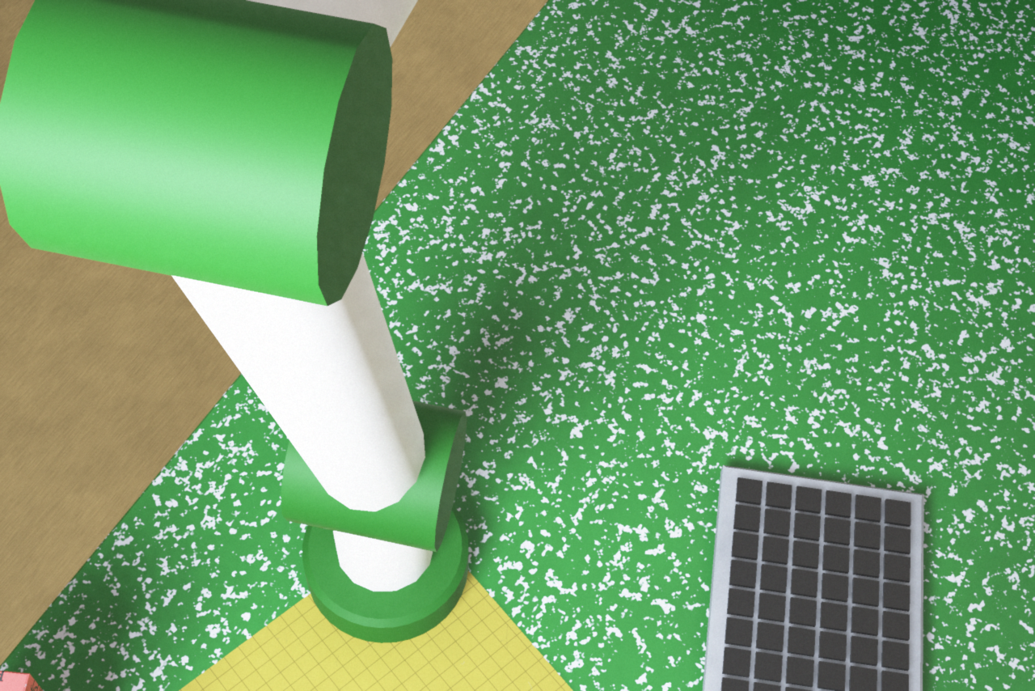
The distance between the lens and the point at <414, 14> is 1982mm.
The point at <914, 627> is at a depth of 913mm.
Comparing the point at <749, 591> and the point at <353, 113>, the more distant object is the point at <749, 591>.
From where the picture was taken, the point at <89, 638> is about 908mm away.
